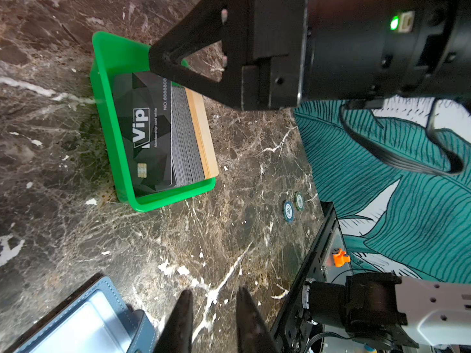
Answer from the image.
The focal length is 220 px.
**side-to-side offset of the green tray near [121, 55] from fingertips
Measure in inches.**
Roughly 2.9 in left.

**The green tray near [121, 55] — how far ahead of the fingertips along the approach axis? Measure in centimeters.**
14.5 cm.

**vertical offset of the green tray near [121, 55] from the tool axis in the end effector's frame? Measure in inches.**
Move the gripper 3.6 in up.

